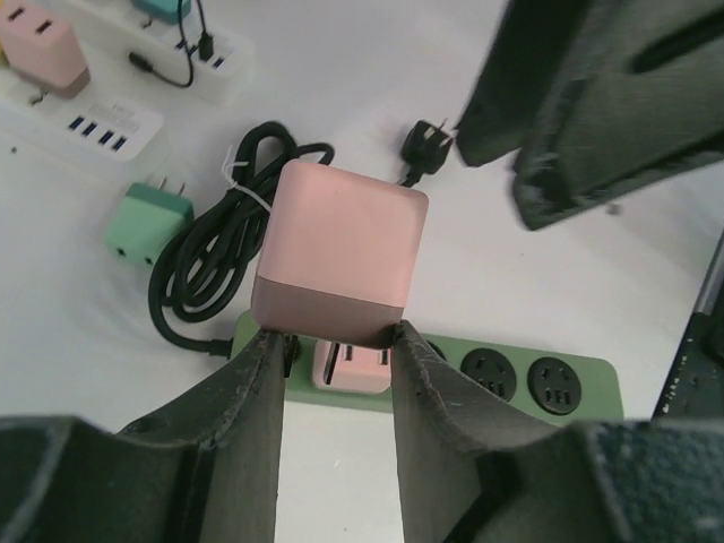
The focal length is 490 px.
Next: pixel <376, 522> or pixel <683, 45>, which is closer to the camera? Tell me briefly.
Pixel <376, 522> and pixel <683, 45> differ in depth, and the closer of them is pixel <683, 45>.
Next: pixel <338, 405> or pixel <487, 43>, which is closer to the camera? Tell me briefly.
Pixel <338, 405> and pixel <487, 43> differ in depth, and the closer of them is pixel <338, 405>.
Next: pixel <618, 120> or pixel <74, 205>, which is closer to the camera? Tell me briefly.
Pixel <618, 120> and pixel <74, 205> differ in depth, and the closer of them is pixel <618, 120>.
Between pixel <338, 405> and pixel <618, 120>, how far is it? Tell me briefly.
The Euclidean distance from pixel <618, 120> to pixel <338, 405> measures 232 mm.
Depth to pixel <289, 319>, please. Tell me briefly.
Pixel <289, 319> lies at roughly 128 mm from the camera.
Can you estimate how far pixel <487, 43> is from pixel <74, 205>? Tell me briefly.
The vector from pixel <74, 205> to pixel <487, 43> has a length of 406 mm.
